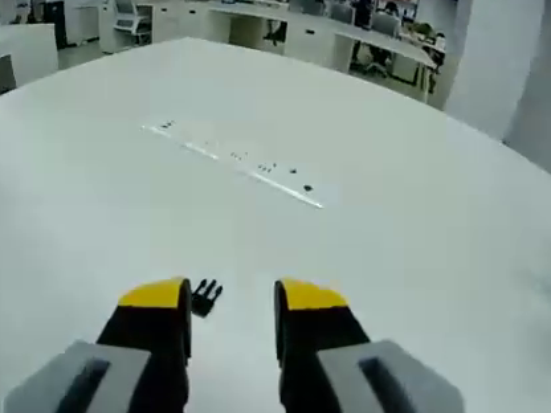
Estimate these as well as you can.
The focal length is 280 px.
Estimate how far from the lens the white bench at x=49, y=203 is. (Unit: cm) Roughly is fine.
Around 23 centimetres.

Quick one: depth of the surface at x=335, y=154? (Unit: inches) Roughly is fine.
Approximately 16 inches.

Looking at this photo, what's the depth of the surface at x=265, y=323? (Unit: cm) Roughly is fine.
I'd estimate 20 centimetres.

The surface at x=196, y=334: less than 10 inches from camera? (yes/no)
Yes

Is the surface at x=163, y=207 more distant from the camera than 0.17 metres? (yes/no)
Yes

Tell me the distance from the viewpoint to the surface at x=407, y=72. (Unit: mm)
Around 3255 millimetres.

